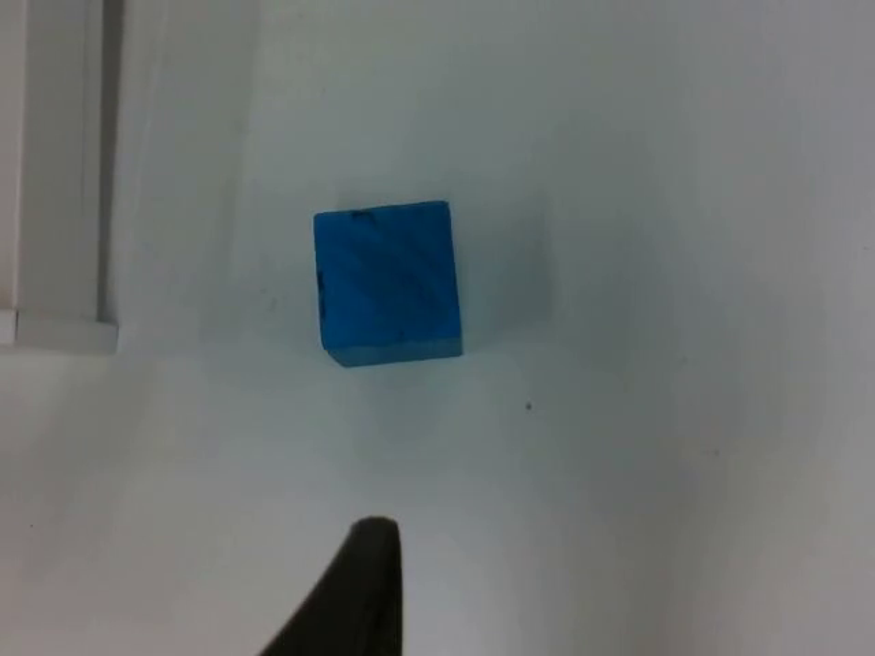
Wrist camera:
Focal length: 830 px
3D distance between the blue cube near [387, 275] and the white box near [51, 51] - 161 mm
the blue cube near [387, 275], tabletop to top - 49 mm
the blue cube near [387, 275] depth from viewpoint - 297 mm
